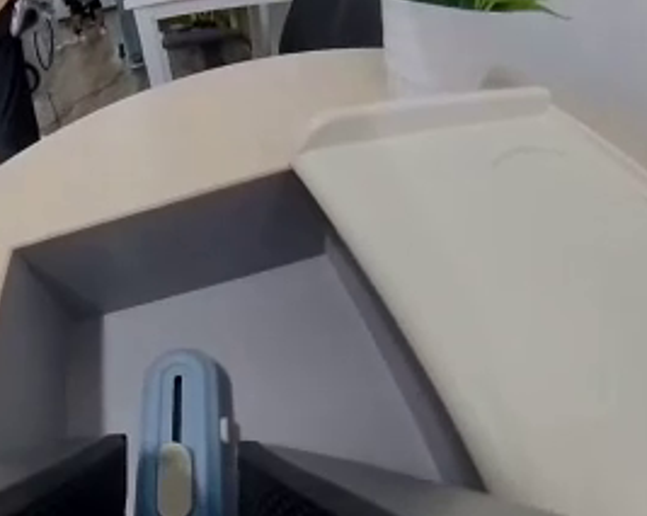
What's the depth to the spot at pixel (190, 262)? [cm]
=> 14.9
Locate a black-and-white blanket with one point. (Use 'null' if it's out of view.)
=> null
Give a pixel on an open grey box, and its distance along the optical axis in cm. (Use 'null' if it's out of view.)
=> (56, 289), 12.7 centimetres
